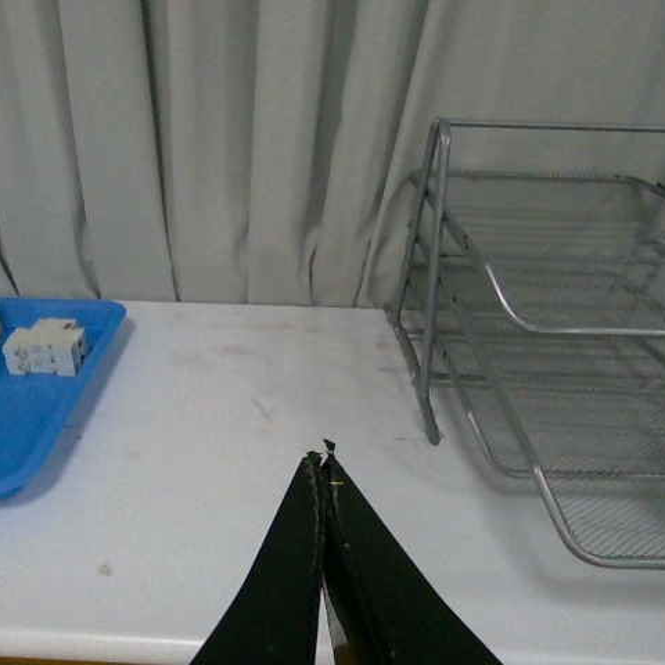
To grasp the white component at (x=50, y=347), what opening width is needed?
Measured across, the white component at (x=50, y=347) comes to 8.4 cm.
